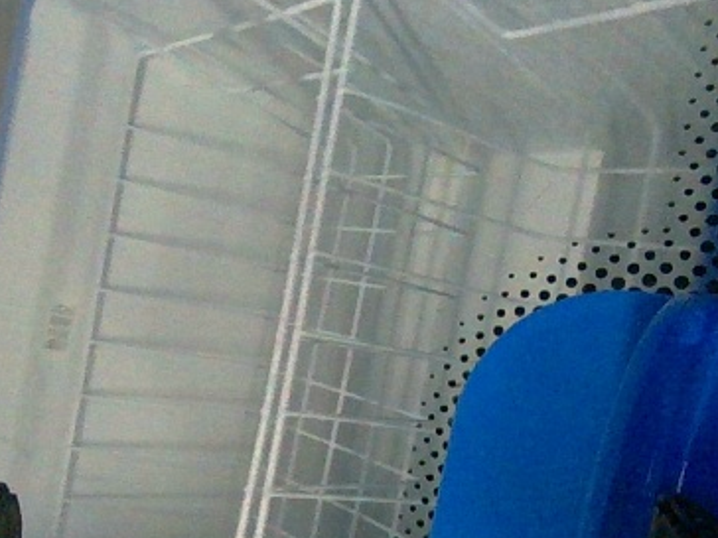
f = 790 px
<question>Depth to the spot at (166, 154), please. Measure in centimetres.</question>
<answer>Approx. 54 cm</answer>
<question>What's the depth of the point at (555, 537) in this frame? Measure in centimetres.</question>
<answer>Approx. 11 cm</answer>
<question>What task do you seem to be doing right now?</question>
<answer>Possibly opening or closing a lid</answer>
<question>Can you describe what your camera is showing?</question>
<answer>I see white wire racks or baskets inside a pale compartment, with a smooth, rounded blue piece and a pattern of black dots in front of them.</answer>
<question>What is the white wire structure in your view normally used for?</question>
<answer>Holding or separating stored items</answer>
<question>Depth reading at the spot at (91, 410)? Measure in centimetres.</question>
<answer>Approx. 52 cm</answer>
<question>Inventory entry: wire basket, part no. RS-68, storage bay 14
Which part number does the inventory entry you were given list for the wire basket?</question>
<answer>The part number listed is RS-68.</answer>
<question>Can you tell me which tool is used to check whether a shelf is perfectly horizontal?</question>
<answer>A spirit level</answer>
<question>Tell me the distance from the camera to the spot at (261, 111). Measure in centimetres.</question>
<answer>Approx. 58 cm</answer>
